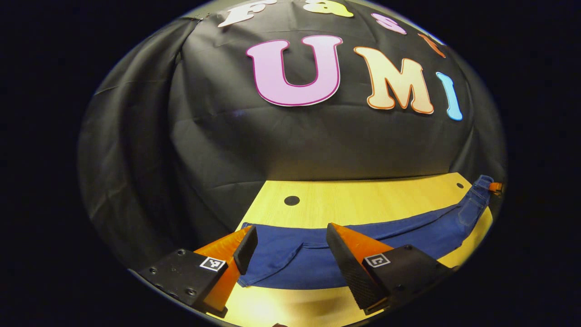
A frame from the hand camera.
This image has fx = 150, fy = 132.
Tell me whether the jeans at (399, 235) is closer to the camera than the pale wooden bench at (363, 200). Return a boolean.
True
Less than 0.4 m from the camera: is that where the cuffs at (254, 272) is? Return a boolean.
True
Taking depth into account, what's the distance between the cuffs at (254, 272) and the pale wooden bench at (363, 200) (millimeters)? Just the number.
412
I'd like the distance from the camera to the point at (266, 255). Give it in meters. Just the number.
0.27
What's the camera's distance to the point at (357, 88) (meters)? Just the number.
0.33
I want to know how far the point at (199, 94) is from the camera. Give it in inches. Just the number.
16
